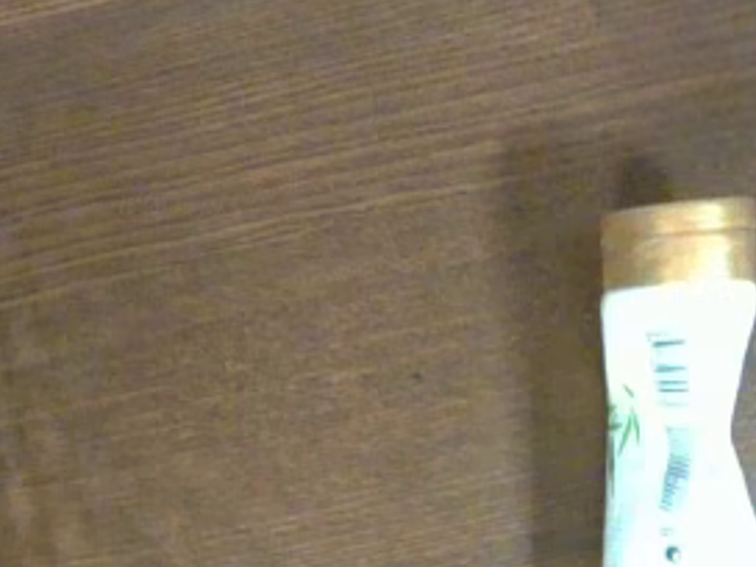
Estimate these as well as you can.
- Give me the longest visible dimension of the gold cap. Measure in cm.
= 4.6
- Tell me the width of the gold cap in the real world. Measure in cm.
= 2.6
